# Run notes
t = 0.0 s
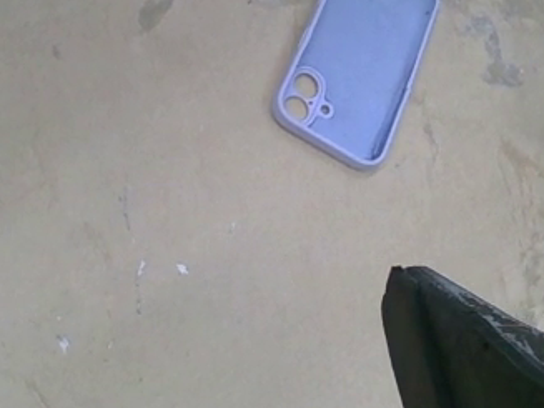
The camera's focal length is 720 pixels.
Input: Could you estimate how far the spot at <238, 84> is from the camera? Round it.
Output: 0.42m
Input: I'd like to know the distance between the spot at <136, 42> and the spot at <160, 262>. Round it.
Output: 0.13m
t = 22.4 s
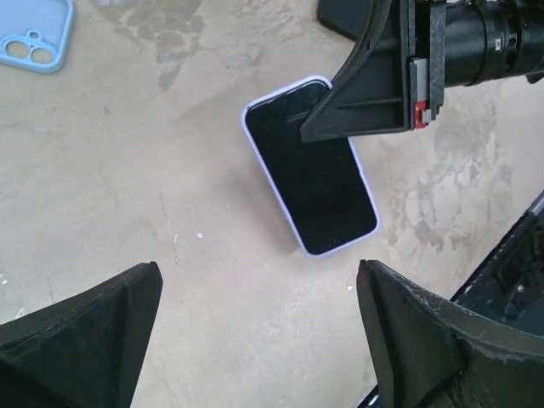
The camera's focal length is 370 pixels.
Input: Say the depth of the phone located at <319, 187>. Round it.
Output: 0.31m
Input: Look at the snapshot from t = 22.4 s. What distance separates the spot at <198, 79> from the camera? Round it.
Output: 0.36m
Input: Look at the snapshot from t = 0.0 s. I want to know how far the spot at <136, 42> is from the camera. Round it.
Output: 0.40m
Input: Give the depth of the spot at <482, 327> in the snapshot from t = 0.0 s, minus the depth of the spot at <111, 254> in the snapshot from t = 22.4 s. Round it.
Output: -0.19m
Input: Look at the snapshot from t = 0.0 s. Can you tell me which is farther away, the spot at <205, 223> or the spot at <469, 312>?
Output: The spot at <205, 223>
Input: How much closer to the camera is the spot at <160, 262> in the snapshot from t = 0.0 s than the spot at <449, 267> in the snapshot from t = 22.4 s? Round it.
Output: 0.07m
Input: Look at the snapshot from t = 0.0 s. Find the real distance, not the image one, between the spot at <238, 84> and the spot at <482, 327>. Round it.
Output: 0.32m
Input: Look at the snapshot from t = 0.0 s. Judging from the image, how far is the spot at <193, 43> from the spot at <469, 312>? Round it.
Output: 0.33m
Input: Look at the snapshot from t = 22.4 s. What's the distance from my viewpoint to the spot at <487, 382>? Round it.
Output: 0.06m
